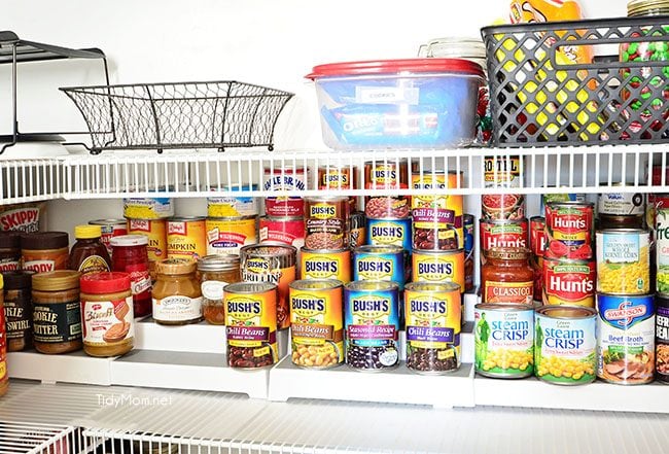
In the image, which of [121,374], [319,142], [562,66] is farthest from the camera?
[319,142]

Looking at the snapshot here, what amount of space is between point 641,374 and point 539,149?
1.29ft

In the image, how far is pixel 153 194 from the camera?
1.39 meters

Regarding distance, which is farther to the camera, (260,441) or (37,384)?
(37,384)

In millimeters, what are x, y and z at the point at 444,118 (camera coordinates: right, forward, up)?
(172, 1255, 170)

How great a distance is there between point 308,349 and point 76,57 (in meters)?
0.82

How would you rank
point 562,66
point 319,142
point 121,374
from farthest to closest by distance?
point 319,142 → point 121,374 → point 562,66

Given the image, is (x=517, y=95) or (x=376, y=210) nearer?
(x=517, y=95)

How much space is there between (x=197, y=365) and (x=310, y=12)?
76 centimetres

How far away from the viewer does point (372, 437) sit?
1206 mm

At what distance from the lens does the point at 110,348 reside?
1433mm

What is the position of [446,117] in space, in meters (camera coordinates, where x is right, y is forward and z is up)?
(0.18, 1.26, 0.17)

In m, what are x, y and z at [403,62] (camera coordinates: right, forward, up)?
(0.11, 1.23, 0.25)

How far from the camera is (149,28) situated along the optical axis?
1.78 meters

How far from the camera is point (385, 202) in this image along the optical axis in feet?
4.72

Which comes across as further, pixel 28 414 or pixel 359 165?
pixel 359 165

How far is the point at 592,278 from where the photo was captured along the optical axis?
1309 mm

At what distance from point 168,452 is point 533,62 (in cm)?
87

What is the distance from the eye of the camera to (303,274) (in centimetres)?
141

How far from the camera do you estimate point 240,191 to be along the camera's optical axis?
1389 millimetres

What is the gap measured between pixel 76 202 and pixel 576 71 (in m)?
1.18

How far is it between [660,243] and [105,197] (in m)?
0.94

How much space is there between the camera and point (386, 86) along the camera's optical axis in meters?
1.25
